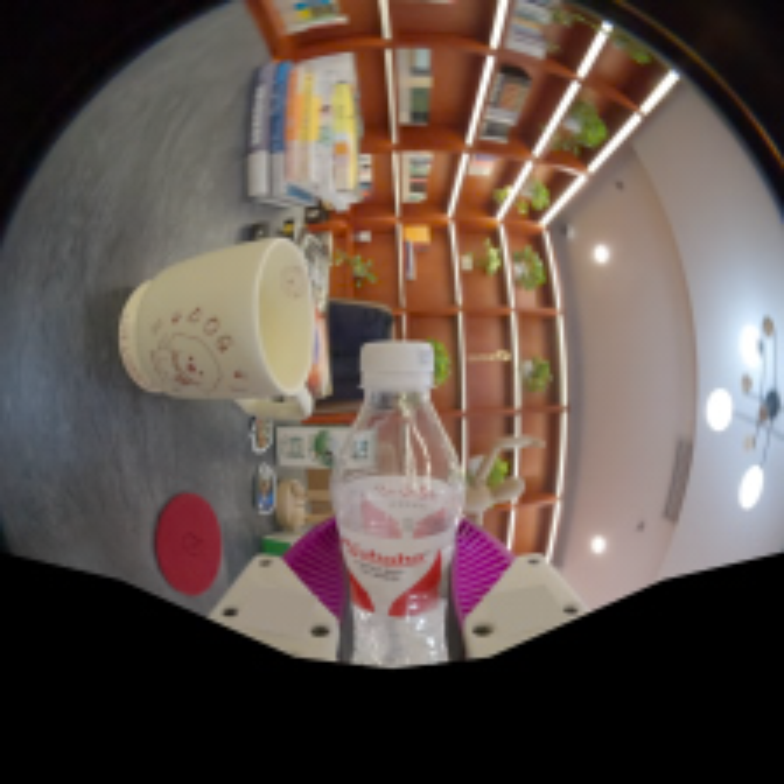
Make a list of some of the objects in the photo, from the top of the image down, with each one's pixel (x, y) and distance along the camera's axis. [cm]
green potted plant: [533, 194], 174.3 cm
green potted plant: [491, 257], 217.0 cm
green potted plant: [362, 267], 224.4 cm
green potted plant: [530, 271], 213.0 cm
wooden bookshelf: [453, 274], 236.7 cm
cream mug: [236, 323], 11.3 cm
green potted plant: [537, 372], 222.7 cm
red round coaster: [187, 544], 17.0 cm

